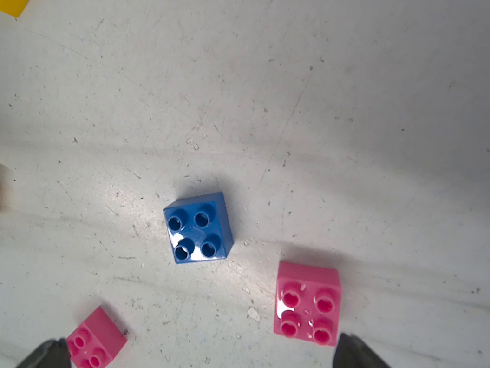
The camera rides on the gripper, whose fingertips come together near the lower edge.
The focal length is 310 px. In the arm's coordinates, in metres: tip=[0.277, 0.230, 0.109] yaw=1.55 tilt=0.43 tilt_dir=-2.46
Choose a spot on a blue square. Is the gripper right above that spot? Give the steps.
Blue square: pixel (199, 227)
Where the gripper would land: (247, 246)
Offset right in the picture ≈ -0.023 m
Offset up in the picture ≈ 0.016 m
Picture right, in the arm's axes = (cos(yaw), sin(yaw)) = (cos(1.55), sin(1.55)) = (0.021, 1.000)
Picture up, in the arm's axes = (-sin(yaw), cos(yaw)) = (-1.000, 0.021)
Move = offset right × picture right + offset up × picture up = -0.023 × (0.021, 1.000) + 0.016 × (-1.000, 0.021) = (-0.016, -0.023) m
Target = tip + move = (0.277, 0.230) + (-0.016, -0.023) = (0.261, 0.207) m
Length of the move = √((-0.016)² + (-0.023)²) = 0.028 m
Lined up (within 0.02 m)? 0.028 ≥ 0.02, so no
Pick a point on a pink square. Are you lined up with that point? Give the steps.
Pink square: pixel (308, 304)
Where the gripper would land: (247, 246)
Offset right in the picture ≈ 0.034 m
Offset up in the picture ≈ -0.019 m
Picture right, in the arm's axes = (cos(yaw), sin(yaw)) = (cos(1.55), sin(1.55)) = (0.021, 1.000)
Picture up, in the arm's axes = (-sin(yaw), cos(yaw)) = (-1.000, 0.021)
Move = offset right × picture right + offset up × picture up = 0.034 × (0.021, 1.000) + (-0.019) × (-1.000, 0.021) = (0.020, 0.034) m
Target = tip + move = (0.277, 0.230) + (0.020, 0.034) = (0.297, 0.264) m
Length of the move = √(0.020² + 0.034²) = 0.039 m
Lined up (within 0.02 m)? 0.039 ≥ 0.02, so no
